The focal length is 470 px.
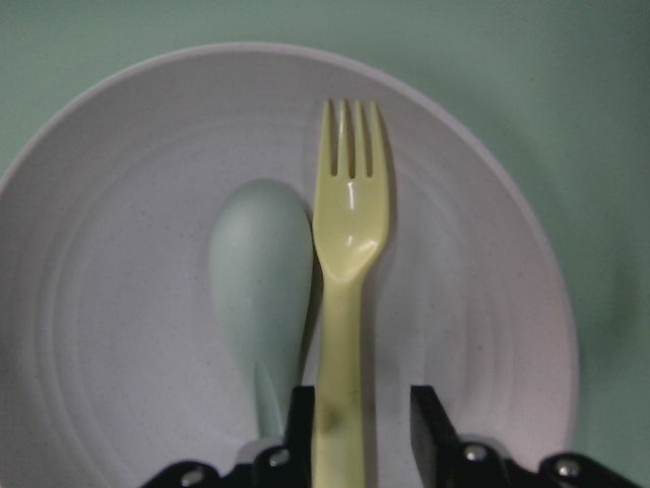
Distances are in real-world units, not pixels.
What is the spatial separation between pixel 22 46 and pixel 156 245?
93 millimetres

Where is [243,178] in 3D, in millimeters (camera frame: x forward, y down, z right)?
(162, -23, -29)

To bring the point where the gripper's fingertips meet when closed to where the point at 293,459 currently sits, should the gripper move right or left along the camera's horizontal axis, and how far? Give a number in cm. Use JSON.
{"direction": "left", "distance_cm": 2.0}

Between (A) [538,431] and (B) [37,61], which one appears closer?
(A) [538,431]

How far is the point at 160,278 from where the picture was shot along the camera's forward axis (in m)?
0.170

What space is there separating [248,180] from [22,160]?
0.228 ft

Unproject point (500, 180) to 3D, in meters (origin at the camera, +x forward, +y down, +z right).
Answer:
(0.132, -0.018, 0.049)

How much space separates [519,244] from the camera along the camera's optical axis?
136mm

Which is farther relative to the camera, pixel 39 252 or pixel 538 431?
pixel 39 252

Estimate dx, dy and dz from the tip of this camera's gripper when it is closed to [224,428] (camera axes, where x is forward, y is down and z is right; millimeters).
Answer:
(16, 11, -50)

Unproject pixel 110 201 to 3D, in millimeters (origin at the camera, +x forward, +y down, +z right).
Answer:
(165, -15, -76)

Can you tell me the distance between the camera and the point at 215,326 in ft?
0.558

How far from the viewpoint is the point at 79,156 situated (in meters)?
0.153

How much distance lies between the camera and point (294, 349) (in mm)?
159

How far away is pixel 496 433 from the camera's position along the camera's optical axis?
0.153 meters

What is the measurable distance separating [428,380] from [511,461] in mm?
45

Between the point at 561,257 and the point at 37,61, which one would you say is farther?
the point at 37,61

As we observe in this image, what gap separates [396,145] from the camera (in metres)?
0.146

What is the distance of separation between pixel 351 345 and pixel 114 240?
0.302 feet

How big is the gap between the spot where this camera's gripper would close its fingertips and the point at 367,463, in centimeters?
2.2

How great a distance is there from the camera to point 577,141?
0.496 ft

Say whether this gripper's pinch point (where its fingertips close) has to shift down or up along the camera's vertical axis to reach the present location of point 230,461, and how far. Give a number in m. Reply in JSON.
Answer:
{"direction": "down", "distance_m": 0.023}

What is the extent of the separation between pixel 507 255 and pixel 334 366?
6.6 cm

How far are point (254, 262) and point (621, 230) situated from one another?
11.8 centimetres

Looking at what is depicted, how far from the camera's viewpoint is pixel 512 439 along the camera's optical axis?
5.83 inches
